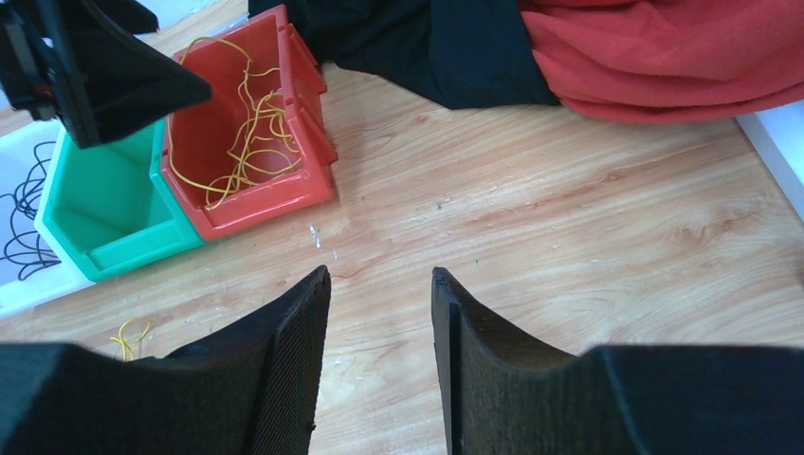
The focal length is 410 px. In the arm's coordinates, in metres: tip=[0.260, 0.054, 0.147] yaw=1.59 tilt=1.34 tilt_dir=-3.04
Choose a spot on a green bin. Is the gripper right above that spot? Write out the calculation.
Green bin: pixel (116, 220)
Where the gripper would land: (457, 345)
Gap right in the picture ~ -0.332 m
Gap up in the picture ~ 0.134 m
Picture right, in the arm's axes = (cos(yaw), sin(yaw)) = (cos(1.59), sin(1.59)) = (-0.019, 1.000)
Picture up, in the arm's axes = (-sin(yaw), cos(yaw)) = (-1.000, -0.019)
Move = gap right * picture right + gap up * picture up = -0.332 * (-0.019, 1.000) + 0.134 * (-1.000, -0.019) = (-0.128, -0.335) m
New position = tip + move = (0.260, 0.054) + (-0.128, -0.335) = (0.132, -0.281) m
Distance to move = sqrt((-0.128)**2 + (-0.335)**2) = 0.359 m
Lined up (within 0.02 m)? 0.359 >= 0.02, so no
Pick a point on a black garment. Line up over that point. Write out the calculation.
Black garment: pixel (445, 46)
Where the gripper would land: (457, 345)
Gap right in the picture ~ 0.014 m (as if seen from straight overhead; perspective puts the point's pixel left of the landing spot)
Gap up in the picture ~ 0.212 m
Picture right, in the arm's axes = (cos(yaw), sin(yaw)) = (cos(1.59), sin(1.59)) = (-0.019, 1.000)
Picture up, in the arm's axes = (-sin(yaw), cos(yaw)) = (-1.000, -0.019)
Move = gap right * picture right + gap up * picture up = 0.014 * (-0.019, 1.000) + 0.212 * (-1.000, -0.019) = (-0.212, 0.010) m
New position = tip + move = (0.260, 0.054) + (-0.212, 0.010) = (0.048, 0.064) m
Distance to move = sqrt((-0.212)**2 + 0.010**2) = 0.212 m
Lined up before the move (within 0.02 m)? 0.212 >= 0.02, so no
